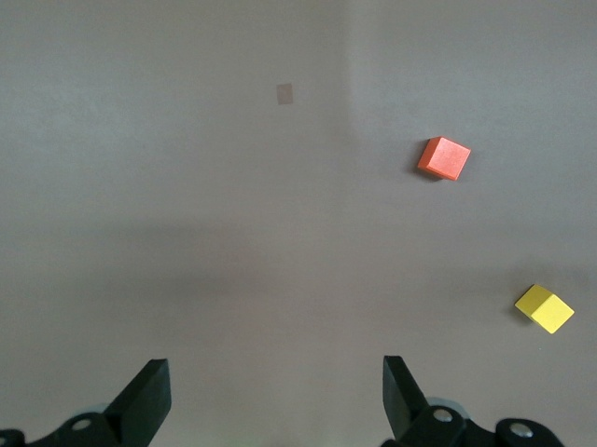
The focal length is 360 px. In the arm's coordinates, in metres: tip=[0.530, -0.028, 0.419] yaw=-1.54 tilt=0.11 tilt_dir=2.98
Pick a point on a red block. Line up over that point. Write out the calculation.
Red block: pixel (444, 157)
Going straight down, the gripper lands at: (300, 215)
Gap right in the image: about 0.211 m
Gap up in the image: about 0.088 m
Image right, in the arm's axes = (cos(yaw), sin(yaw)) = (cos(-1.54), sin(-1.54)) = (0.031, -1.000)
Image up, in the arm's axes = (-sin(yaw), cos(yaw)) = (1.000, 0.031)
Move = gap right * image right + gap up * image up = 0.211 * (0.031, -1.000) + 0.088 * (1.000, 0.031) = (0.095, -0.208) m
Target = tip + move = (0.530, -0.028) + (0.095, -0.208) = (0.625, -0.236) m
Distance to move = sqrt(0.095^2 + (-0.208)^2) = 0.229 m
Lined up to begin with (within 0.02 m)? 0.229 >= 0.02, so no
